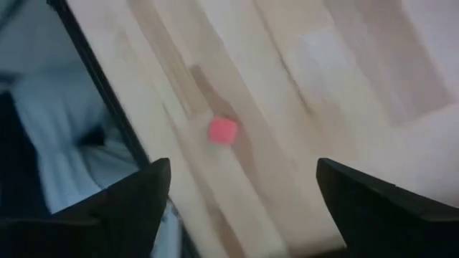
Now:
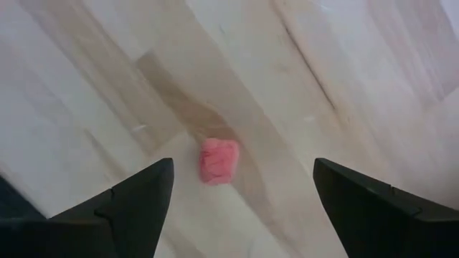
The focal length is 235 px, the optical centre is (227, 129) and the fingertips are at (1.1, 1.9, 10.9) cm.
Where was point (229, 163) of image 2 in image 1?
[230, 134]
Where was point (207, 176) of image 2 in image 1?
[216, 139]
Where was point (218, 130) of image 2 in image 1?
[229, 113]
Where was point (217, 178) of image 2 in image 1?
[222, 142]
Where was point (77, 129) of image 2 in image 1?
[158, 101]
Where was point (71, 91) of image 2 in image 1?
[157, 80]
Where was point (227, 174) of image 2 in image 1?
[228, 141]
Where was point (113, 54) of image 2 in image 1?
[178, 62]
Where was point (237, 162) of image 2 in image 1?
[235, 135]
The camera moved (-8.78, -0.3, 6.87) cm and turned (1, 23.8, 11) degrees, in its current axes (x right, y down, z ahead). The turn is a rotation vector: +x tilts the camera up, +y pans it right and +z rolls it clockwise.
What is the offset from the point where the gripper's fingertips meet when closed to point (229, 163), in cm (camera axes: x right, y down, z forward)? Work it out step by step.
Same point in image 1: (230, 134)
Lens distortion: small
With the camera's turn undone = (230, 134) rotated by (-1, -23.8, -11) degrees = (129, 148)
Parallax in x = 129 − 229 = -100 px
Pixels from centre = 129 − 227 = -98 px
Depth = (focal length × move right − pixels from centre × move ahead) / parallax = (235 × (-8.78) − (-98) × 6.87) / (-100) = (-2063.3 − (-673.26)) / (-100) = -1390.04 / (-100) = 13.9 cm
Right of the camera = (x − centre x) × depth / focal length = (229 − 227) × 13.9 / 235 = 0.1 cm
Down from the camera = (y − centre y) × depth / focal length = (163 − 129) × 13.9 / 235 = 2.0 cm
Offset = (right, down, depth) − fingertips = (0.1, 2.0, 13.9) − (1.1, 1.9, 10.9) = (-1.0, 0.1, 3.0) cm
Would the fingertips close on that exact spot? no
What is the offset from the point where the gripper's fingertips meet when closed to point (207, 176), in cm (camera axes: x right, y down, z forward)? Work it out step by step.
Same point in image 1: (216, 139)
Lens distortion: small
With the camera's turn undone = (216, 139) rotated by (-1, -23.8, -11) degrees = (113, 157)
Parallax in x = 113 − 207 = -94 px
Pixels from centre = 113 − 227 = -114 px
Depth = (focal length × move right − pixels from centre × move ahead) / parallax = (235 × (-8.78) − (-114) × 6.87) / (-94) = (-2063.3 − (-783.18)) / (-94) = -1280.12 / (-94) = 13.6 cm
Right of the camera = (x − centre x) × depth / focal length = (207 − 227) × 13.6 / 235 = -1.2 cm
Down from the camera = (y − centre y) × depth / focal length = (176 − 129) × 13.6 / 235 = 2.7 cm
Offset = (right, down, depth) − fingertips = (-1.2, 2.7, 13.6) − (1.1, 1.9, 10.9) = (-2.3, 0.8, 2.7) cm
Would the fingertips close on that exact spot? no
